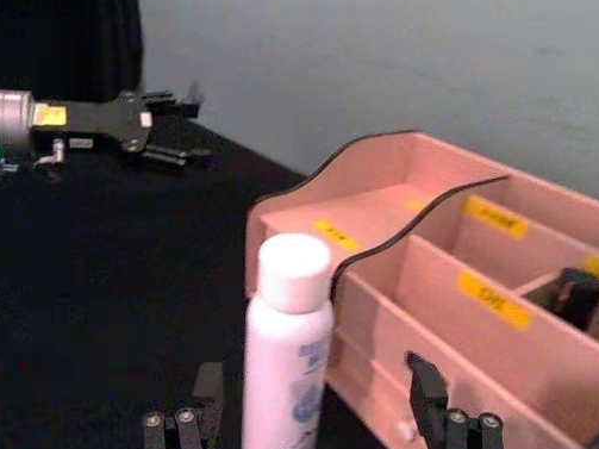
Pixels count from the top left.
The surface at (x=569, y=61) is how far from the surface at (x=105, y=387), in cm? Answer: 45.6 centimeters.
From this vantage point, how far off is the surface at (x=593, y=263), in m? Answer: 0.289 meters.
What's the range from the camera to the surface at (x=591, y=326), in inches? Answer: 10.7 inches.
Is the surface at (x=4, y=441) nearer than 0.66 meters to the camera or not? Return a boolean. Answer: True
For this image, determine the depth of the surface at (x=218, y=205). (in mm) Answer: 592 millimeters.
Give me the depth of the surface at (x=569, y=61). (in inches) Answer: 16.0 inches.
